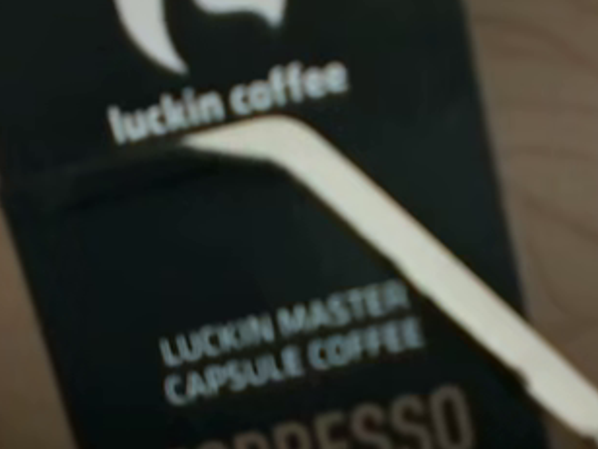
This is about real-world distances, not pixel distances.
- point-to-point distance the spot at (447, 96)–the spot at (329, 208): 11 mm.
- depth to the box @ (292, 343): 83 mm.
